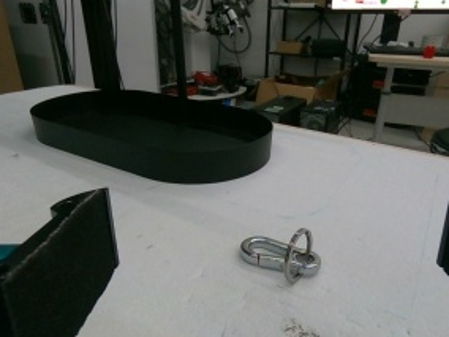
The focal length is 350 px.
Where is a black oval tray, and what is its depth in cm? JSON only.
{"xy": [176, 140], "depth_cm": 38.9}
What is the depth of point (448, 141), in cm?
96.8
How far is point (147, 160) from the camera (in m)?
0.29
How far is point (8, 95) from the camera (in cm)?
58.6
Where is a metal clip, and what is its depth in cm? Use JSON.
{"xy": [266, 253], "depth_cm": 21.0}
